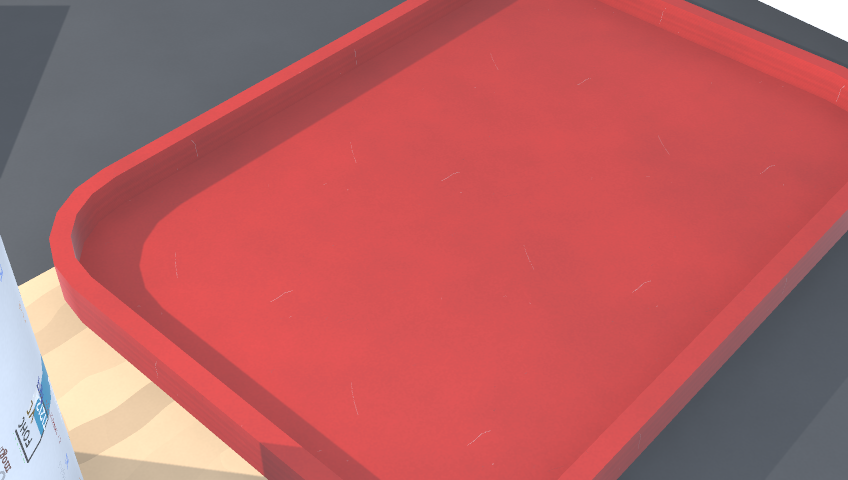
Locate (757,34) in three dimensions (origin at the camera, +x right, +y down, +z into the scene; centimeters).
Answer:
(12.5, -7.7, 41.0)

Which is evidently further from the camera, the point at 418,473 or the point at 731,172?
the point at 731,172

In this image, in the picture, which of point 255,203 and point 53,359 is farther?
point 255,203

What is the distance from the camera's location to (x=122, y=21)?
0.44 m

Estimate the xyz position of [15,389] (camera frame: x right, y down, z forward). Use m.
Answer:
(-0.079, 0.029, 0.212)

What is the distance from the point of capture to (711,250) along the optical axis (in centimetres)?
33.9

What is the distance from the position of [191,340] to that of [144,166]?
0.234 ft

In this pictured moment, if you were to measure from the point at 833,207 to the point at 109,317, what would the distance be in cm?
21.9

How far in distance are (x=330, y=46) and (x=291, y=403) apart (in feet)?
0.52

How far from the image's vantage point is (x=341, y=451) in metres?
0.28

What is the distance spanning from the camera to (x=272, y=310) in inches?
12.52

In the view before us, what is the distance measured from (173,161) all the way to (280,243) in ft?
0.17

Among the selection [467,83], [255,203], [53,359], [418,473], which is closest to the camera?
[418,473]

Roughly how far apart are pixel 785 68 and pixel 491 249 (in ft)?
0.48

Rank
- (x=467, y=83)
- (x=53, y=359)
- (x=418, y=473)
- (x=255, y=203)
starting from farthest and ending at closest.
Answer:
(x=467, y=83), (x=255, y=203), (x=53, y=359), (x=418, y=473)

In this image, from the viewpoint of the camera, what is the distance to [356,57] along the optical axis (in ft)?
1.34

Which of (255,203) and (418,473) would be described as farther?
(255,203)

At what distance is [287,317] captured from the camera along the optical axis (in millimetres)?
316

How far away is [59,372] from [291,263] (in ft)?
0.24

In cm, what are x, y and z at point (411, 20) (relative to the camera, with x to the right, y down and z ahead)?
(-0.5, -8.5, 42.3)

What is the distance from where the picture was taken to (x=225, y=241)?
339 mm

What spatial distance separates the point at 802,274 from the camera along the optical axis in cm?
33.2

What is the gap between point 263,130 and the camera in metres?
0.38
